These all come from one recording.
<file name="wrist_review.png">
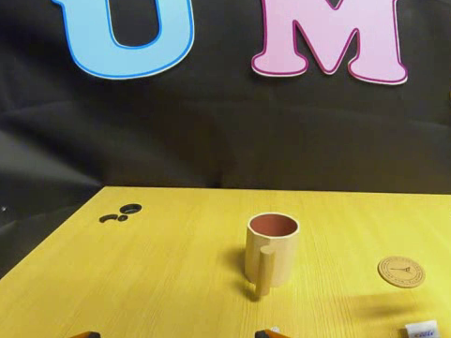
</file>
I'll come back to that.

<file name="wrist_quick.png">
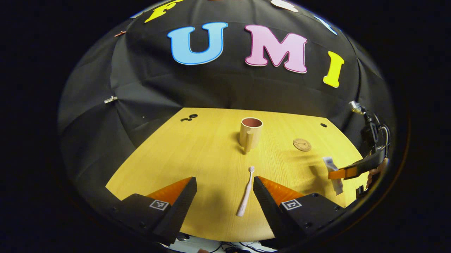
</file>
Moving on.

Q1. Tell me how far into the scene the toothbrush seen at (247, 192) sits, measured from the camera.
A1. Maybe 0.236 m.

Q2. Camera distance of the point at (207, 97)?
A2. 0.672 m.

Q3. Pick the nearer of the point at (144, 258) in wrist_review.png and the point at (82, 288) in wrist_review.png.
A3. I'd say the point at (82, 288) in wrist_review.png.

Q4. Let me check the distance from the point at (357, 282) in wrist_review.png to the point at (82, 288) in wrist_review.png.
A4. Just about 0.442 m.

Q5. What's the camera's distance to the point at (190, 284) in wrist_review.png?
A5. Roughly 0.423 m.

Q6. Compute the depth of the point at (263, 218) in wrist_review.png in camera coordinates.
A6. That's 0.457 m.

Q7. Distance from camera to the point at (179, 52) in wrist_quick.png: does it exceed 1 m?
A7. no

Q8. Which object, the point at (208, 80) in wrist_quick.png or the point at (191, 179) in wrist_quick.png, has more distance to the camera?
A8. The more distant is the point at (208, 80) in wrist_quick.png.

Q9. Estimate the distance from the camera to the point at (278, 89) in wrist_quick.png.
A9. 0.568 m or so.

